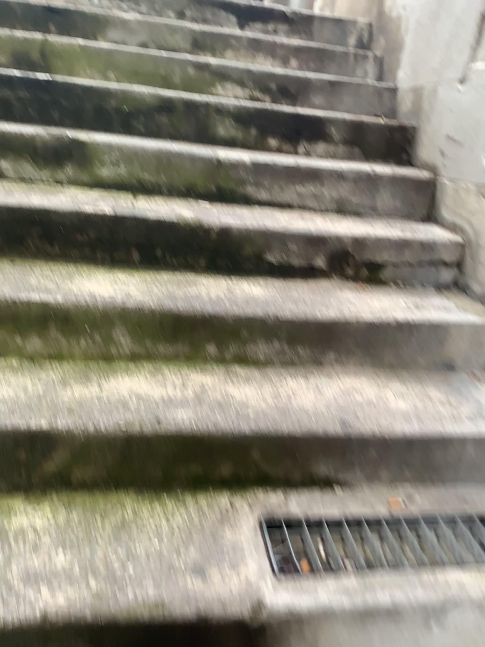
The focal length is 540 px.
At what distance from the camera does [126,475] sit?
3.63 ft

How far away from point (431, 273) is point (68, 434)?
1227 millimetres

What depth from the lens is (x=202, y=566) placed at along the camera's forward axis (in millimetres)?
963

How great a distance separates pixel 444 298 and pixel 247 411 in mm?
788

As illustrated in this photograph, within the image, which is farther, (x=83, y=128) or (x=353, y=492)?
(x=83, y=128)

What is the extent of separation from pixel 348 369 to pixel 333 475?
322 mm

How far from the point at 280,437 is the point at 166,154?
112 cm

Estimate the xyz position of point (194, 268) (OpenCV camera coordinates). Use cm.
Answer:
(-14, -15, 161)

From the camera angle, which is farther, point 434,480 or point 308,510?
point 434,480

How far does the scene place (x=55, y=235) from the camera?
152 cm

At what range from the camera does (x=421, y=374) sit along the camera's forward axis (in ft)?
4.74

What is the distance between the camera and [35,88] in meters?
1.97

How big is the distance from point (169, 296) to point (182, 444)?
421 millimetres

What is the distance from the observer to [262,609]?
0.90 m

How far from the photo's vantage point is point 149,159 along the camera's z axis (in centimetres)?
181

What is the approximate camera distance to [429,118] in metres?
2.06

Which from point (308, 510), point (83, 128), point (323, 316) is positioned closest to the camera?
point (308, 510)

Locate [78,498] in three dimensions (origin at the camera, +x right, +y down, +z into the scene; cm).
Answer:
(-33, 37, 108)

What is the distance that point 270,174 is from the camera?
188 cm

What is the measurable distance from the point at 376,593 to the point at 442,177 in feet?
4.69

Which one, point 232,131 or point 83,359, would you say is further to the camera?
point 232,131

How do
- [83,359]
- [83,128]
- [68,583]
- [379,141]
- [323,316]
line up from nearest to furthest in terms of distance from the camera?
[68,583] < [83,359] < [323,316] < [83,128] < [379,141]

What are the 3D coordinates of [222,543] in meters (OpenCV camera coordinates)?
(-0.04, 0.43, 1.02)
